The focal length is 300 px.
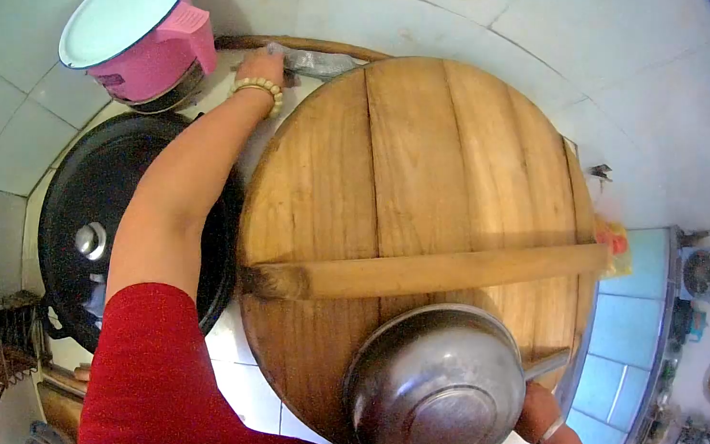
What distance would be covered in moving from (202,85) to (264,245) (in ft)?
1.089

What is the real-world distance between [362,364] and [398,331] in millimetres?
51

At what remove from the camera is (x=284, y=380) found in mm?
287

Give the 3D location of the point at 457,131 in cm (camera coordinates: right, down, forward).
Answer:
(14.1, -12.5, 37.3)

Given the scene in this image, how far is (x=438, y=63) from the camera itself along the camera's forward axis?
0.380m

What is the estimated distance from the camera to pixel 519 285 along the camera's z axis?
36.8 cm

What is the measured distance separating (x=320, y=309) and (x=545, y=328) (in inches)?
14.62

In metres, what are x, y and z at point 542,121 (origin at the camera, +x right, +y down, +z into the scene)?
(0.336, -0.188, 0.427)

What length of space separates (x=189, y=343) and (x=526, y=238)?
0.438 meters

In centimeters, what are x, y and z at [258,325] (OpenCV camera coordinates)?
(-10.3, 11.1, 29.0)

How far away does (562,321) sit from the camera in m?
0.400

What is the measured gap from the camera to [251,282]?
292mm

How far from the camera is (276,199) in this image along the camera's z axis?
0.995 feet

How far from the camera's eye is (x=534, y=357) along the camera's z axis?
38.4 centimetres

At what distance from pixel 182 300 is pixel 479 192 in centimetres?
35.8

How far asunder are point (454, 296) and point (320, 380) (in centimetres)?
19.3

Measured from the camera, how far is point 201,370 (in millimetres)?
186

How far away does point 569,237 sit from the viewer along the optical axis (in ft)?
1.364

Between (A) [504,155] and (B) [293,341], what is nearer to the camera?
(B) [293,341]
